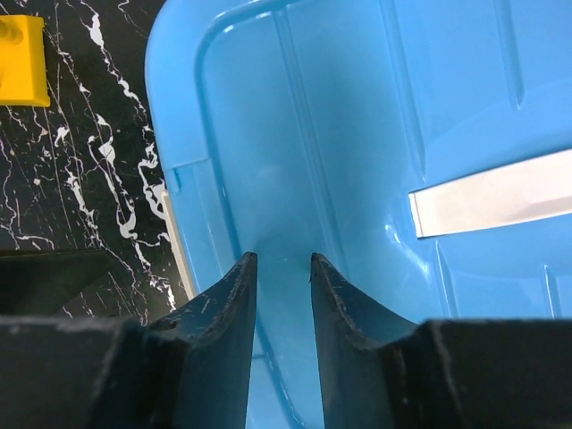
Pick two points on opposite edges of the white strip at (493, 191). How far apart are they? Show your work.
Actual size: about 2.4 cm
Edge pixels: (489, 170), (501, 225)
Size in pixels = sqrt((501 - 489)^2 + (225 - 170)^2) = 56 px
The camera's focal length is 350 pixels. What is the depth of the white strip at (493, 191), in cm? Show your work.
Depth = focal length * actual size / size in pixels = 350 * 2.4 / 56 = 15.0 cm
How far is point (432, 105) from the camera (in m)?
0.139
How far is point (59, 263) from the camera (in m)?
0.212
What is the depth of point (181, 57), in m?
0.139
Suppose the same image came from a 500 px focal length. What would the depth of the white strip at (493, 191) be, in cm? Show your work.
Depth = focal length * actual size / size in pixels = 500 * 2.4 / 56 = 21.4 cm
